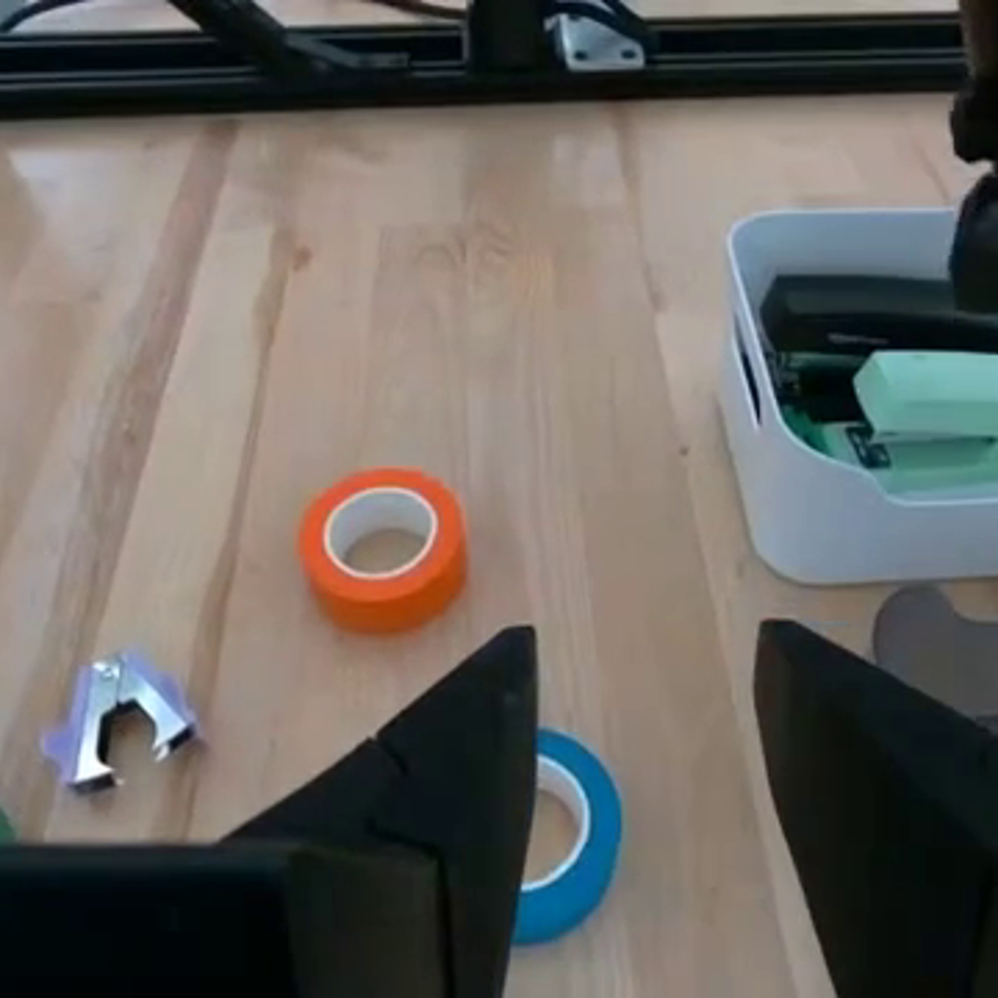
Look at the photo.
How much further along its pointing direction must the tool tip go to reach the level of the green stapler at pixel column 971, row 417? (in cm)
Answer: around 24.1 centimetres
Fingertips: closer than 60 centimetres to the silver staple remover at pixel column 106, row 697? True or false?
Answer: true
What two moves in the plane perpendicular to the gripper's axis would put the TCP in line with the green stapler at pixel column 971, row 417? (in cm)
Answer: 14.8 centimetres right, 3.4 centimetres down
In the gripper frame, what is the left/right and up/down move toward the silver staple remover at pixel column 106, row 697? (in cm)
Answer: 16.5 centimetres left, 11.2 centimetres down
